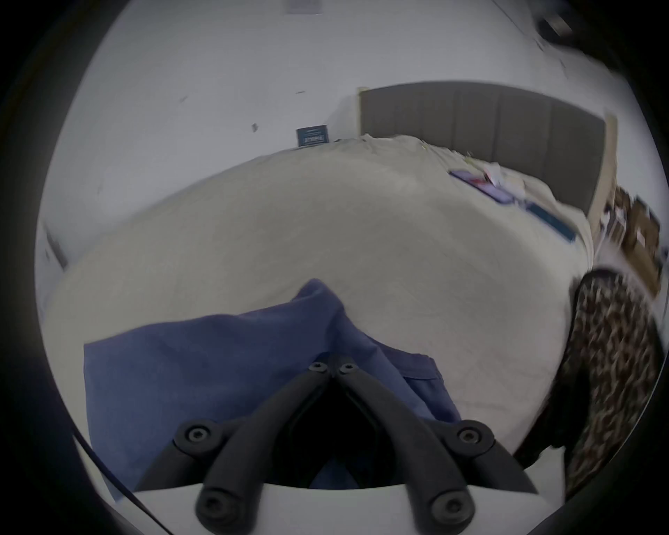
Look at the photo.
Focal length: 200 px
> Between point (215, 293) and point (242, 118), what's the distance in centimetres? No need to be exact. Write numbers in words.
one hundred one centimetres
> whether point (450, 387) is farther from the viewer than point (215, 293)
no
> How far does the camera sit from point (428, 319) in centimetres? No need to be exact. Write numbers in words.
fifteen centimetres
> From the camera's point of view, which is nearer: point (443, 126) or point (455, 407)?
point (455, 407)
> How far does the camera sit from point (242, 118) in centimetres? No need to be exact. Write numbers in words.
seventy-four centimetres
